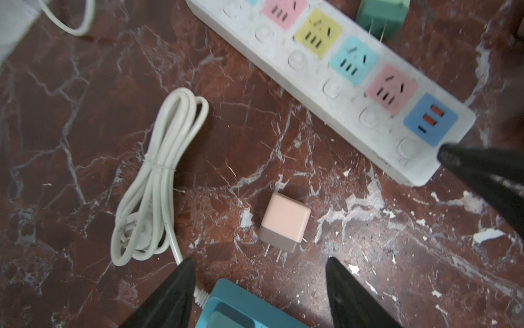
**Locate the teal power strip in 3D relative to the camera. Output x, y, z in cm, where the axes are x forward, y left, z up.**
(18.2, 1.7, -13.3)

